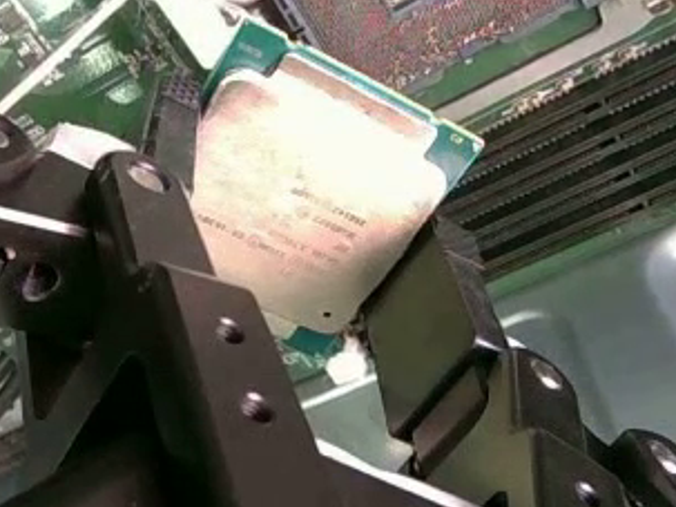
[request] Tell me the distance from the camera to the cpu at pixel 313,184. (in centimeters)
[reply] 14.6
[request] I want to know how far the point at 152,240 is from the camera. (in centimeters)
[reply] 10.3
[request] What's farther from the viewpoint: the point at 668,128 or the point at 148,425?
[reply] point at 668,128
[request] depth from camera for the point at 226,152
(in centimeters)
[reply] 14.3
